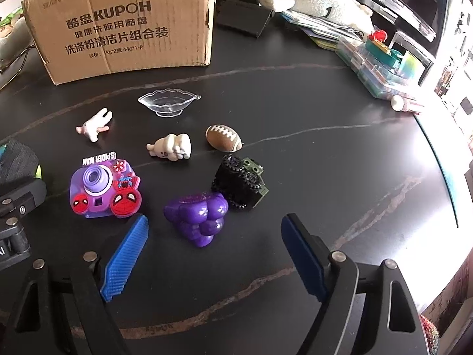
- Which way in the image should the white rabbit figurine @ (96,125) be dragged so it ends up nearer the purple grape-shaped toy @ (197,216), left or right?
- right
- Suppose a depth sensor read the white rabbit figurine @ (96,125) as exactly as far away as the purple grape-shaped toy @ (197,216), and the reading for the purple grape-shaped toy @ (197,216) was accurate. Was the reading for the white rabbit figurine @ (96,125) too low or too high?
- too low
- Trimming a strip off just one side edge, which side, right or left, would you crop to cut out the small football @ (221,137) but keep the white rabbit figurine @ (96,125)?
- right
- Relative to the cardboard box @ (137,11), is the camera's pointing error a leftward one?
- no
